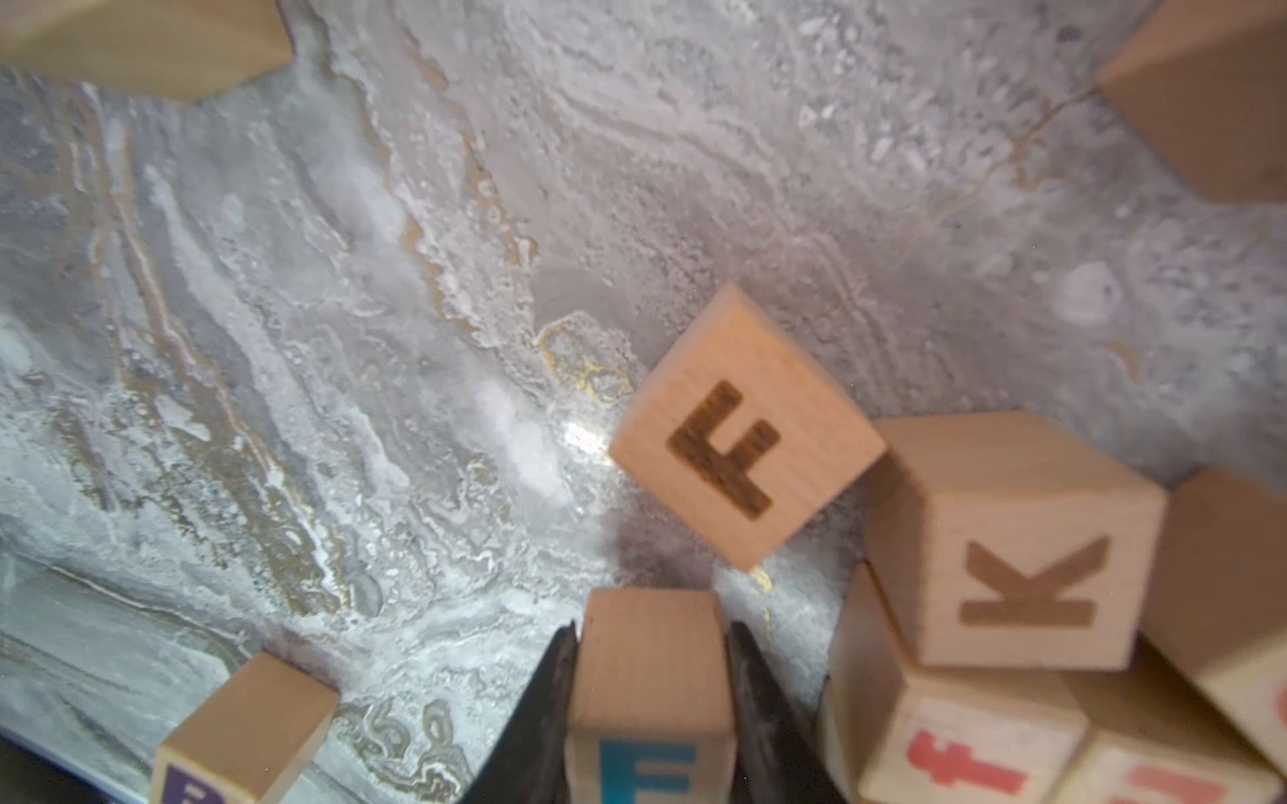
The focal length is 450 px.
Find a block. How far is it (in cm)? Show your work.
Pixel: (650, 749)
Opposite edges: (571, 696), (731, 696)
Size in pixels = 731 - 571 = 160 px
True size ≈ 2.7 cm
Depth = focal length * true size / size in pixels = 450 * 2.7 / 160 = 7.6 cm
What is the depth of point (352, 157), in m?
0.092
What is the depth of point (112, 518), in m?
0.136
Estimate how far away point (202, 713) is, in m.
0.126
